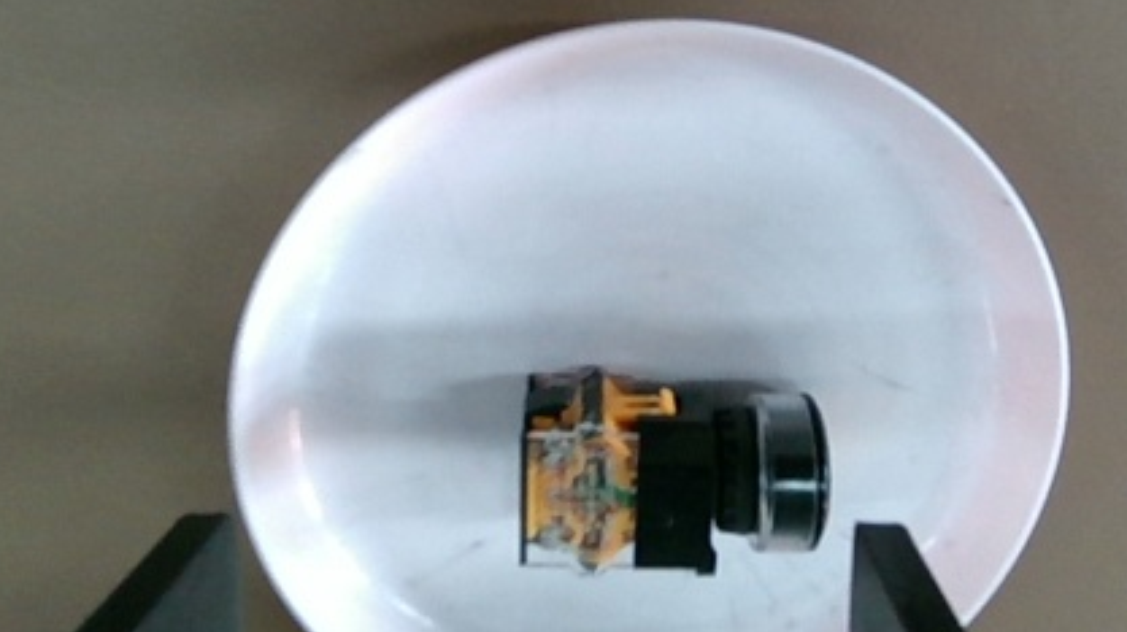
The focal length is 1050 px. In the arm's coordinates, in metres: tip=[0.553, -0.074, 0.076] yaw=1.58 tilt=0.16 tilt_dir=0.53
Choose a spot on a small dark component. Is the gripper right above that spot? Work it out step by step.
Small dark component: pixel (636, 465)
Where the gripper would land: (546, 381)
Gap right in the picture ≈ 0.017 m
Gap up in the picture ≈ -0.012 m
Picture right, in the arm's axes = (cos(yaw), sin(yaw)) = (cos(1.58), sin(1.58)) = (-0.009, 1.000)
Picture up, in the arm's axes = (-sin(yaw), cos(yaw)) = (-1.000, -0.009)
Move = gap right · picture right + gap up · picture up = 0.017 · (-0.009, 1.000) + (-0.012) · (-1.000, -0.009) = (0.012, 0.017) m
New position = tip + move = (0.553, -0.074) + (0.012, 0.017) = (0.565, -0.057) m
Distance to move = √(0.012² + 0.017²) = 0.021 m
Lined up (within 0.02 m)? 0.021 ≥ 0.02, so no
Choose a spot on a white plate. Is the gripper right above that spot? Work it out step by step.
White plate: pixel (655, 201)
Where the gripper would land: (546, 381)
Gap right in the picture ≈ 0.024 m
Gap up in the picture ≈ 0.036 m
Picture right, in the arm's axes = (cos(yaw), sin(yaw)) = (cos(1.58), sin(1.58)) = (-0.009, 1.000)
Picture up, in the arm's axes = (-sin(yaw), cos(yaw)) = (-1.000, -0.009)
Move = gap right · picture right + gap up · picture up = 0.024 · (-0.009, 1.000) + 0.036 · (-1.000, -0.009) = (-0.036, 0.024) m
New position = tip + move = (0.553, -0.074) + (-0.036, 0.024) = (0.517, -0.050) m
Distance to move = √((-0.036)² + 0.024²) = 0.043 m
Lined up (within 0.02 m)? 0.043 ≥ 0.02, so no
